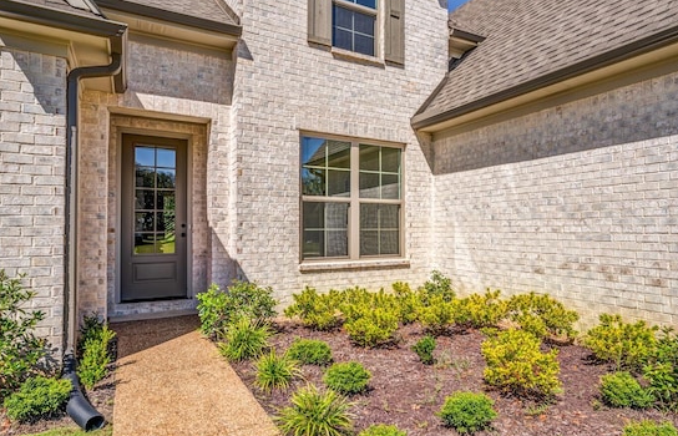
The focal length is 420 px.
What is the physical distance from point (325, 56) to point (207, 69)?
1.94 meters

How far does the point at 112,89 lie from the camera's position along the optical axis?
5850 mm

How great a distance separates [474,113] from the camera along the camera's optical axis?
6892 mm

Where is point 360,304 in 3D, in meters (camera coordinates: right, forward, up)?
(0.31, 5.89, -1.20)

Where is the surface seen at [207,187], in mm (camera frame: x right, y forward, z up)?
(-2131, 6974, 500)

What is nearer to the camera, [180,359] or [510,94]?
[180,359]

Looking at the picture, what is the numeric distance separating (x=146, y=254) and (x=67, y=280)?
9.51ft

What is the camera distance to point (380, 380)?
4.15m

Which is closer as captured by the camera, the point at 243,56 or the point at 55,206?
the point at 55,206

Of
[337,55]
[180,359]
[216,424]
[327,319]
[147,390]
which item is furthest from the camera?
[337,55]

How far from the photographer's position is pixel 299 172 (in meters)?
6.91

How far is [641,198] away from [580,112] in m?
1.44

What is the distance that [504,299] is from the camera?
669cm

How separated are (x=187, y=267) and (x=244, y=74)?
3.39m

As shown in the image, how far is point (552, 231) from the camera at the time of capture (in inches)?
235

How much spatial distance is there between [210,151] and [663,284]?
6389 millimetres

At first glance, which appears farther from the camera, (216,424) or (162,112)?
(162,112)

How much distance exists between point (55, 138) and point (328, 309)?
373 centimetres

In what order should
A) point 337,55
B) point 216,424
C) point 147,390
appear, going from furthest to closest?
point 337,55
point 147,390
point 216,424

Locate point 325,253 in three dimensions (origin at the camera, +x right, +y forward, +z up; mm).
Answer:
(-214, 7233, -603)

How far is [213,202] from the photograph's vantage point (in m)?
6.78

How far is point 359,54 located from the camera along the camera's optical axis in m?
7.44

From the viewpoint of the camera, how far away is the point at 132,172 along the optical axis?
7173 mm
